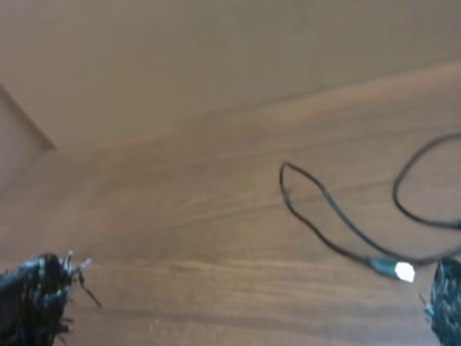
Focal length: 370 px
The plug at (398, 270) lies to the gripper's right.
The distance from the camera to the plug at (398, 270) is 14.9 inches.
